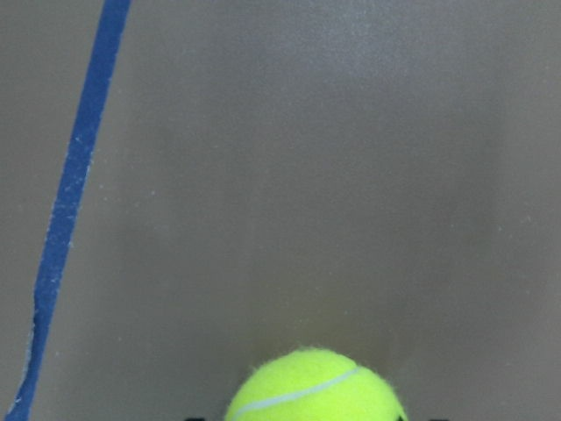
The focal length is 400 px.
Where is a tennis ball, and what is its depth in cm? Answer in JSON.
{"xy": [312, 383], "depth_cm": 13.4}
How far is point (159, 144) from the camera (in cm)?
16.7
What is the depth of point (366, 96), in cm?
16.8
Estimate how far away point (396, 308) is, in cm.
17.7
